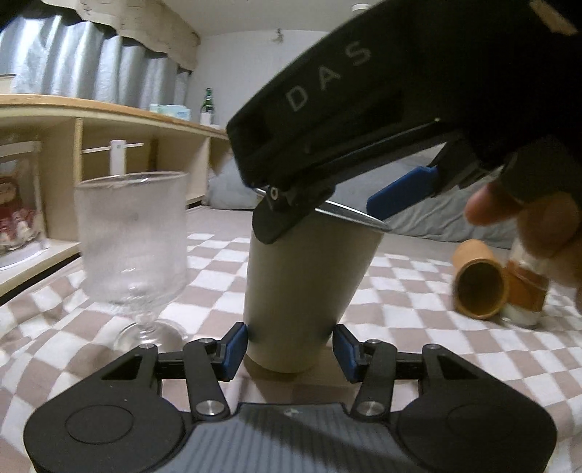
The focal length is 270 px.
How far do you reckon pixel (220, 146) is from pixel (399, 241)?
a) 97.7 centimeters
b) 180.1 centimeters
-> a)
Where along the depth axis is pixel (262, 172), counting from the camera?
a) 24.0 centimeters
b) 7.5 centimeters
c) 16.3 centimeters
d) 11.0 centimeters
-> b)
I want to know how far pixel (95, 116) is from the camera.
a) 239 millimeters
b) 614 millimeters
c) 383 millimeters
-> c)
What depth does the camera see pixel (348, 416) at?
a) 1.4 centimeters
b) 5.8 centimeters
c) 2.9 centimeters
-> b)
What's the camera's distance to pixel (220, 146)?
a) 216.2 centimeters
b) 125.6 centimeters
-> b)
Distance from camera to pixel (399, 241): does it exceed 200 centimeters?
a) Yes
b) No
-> b)
